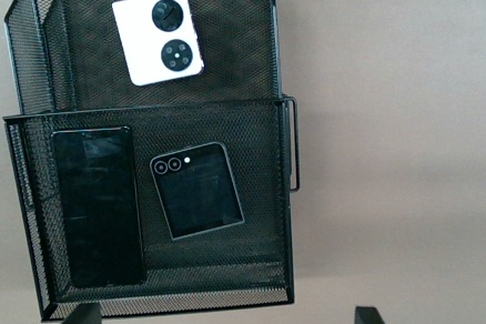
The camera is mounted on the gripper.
1. Report x, y, z in cm for the long slim black phone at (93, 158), relative to the camera, with axes x forward, y right, z down.
(39.6, -15.4, -0.2)
